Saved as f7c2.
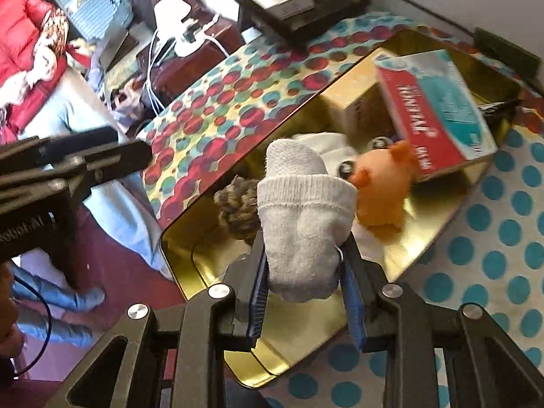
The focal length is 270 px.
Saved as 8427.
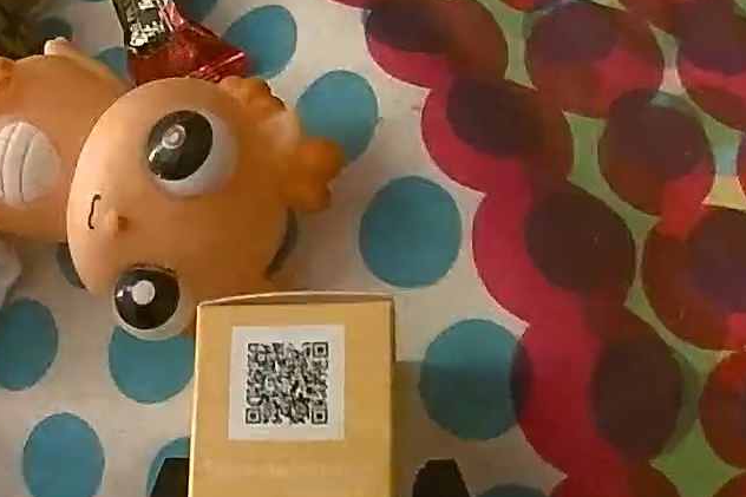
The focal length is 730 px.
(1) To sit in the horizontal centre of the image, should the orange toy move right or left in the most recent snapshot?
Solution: right
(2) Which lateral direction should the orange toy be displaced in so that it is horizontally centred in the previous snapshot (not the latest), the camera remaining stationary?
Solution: left
